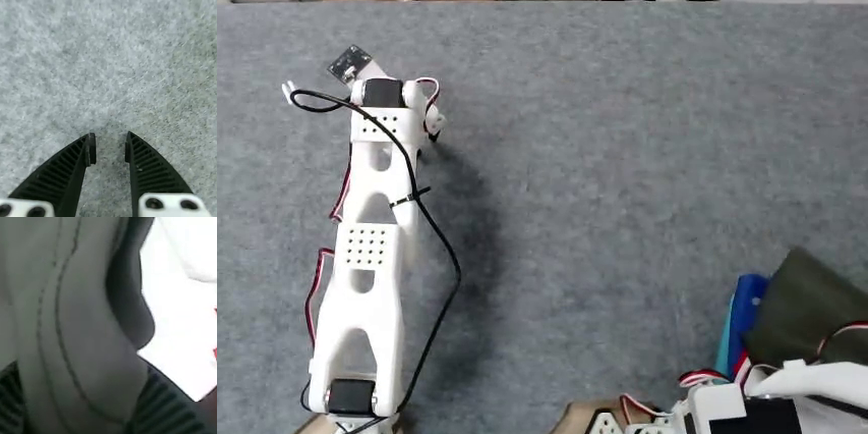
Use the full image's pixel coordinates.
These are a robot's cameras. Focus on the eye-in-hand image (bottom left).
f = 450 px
Estimate how far from the lens the white shirt seen at x=186, y=284 is. I need it in inches.
8.8 inches

Estimate the distance between the camera and the surface at x=157, y=296. I need it in inches.
8.7 inches

Need depth of the surface at x=190, y=257 from the camera. I need it in inches.
8.6 inches

